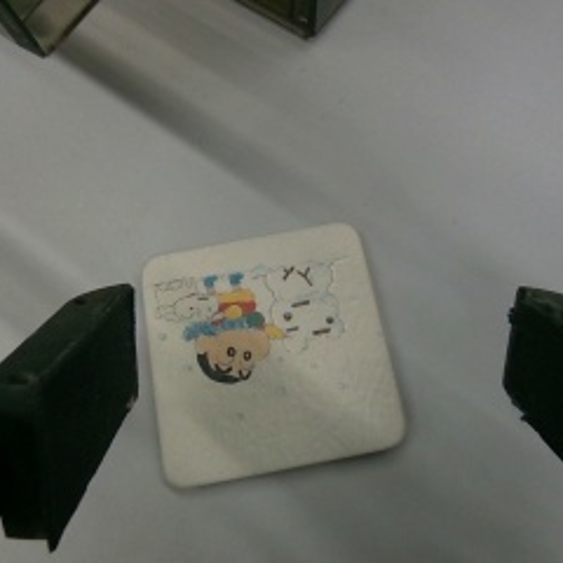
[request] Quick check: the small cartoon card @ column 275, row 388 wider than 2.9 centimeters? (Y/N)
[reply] Y
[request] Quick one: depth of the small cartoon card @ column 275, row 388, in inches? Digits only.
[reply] 4.9
